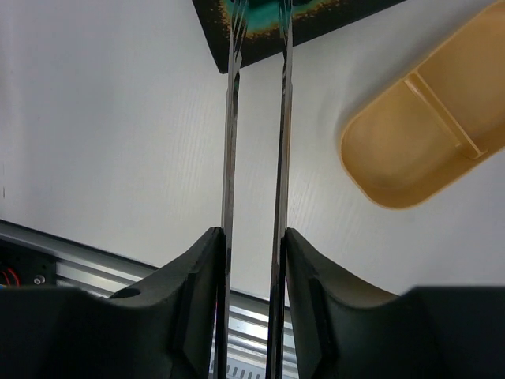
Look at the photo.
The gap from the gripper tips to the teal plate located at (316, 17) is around 8.4 inches.
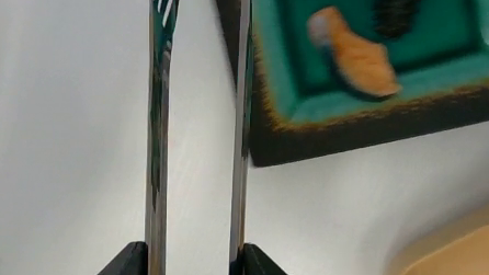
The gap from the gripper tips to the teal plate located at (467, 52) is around 9.7 inches.
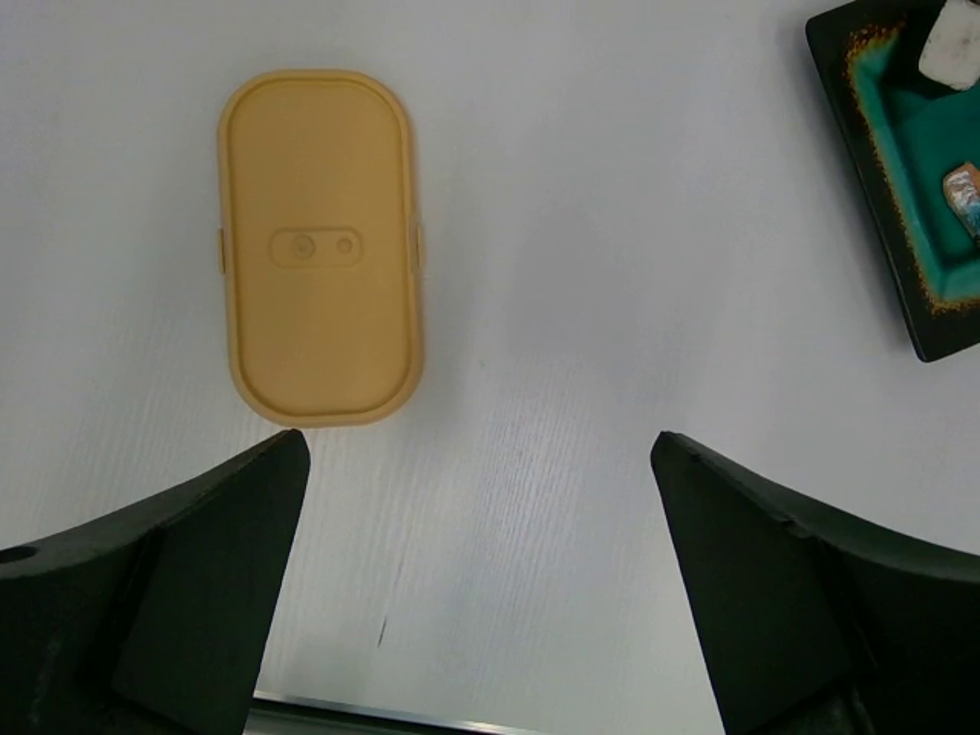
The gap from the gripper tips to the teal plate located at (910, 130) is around 13.9 inches.
